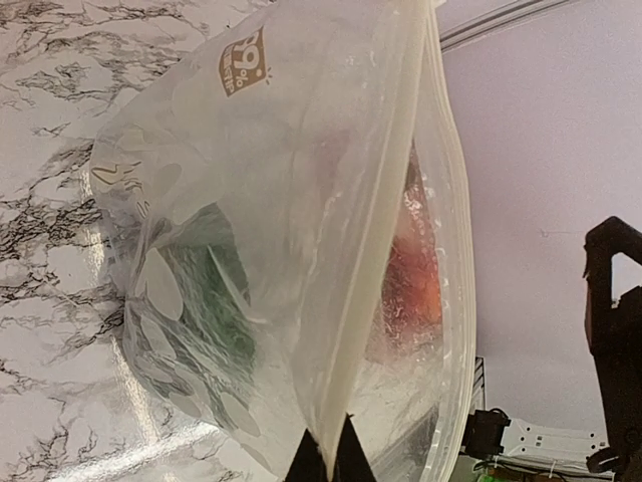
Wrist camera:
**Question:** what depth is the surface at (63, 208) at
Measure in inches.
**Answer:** 8.9 in

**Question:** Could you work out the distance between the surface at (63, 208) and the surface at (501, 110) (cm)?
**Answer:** 72.7 cm

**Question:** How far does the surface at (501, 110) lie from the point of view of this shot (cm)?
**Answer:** 59.1 cm

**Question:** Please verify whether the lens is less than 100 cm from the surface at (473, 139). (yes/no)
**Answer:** Yes

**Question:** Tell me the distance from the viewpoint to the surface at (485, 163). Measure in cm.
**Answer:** 64.1 cm

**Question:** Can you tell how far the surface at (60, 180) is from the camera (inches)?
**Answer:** 8.9 in

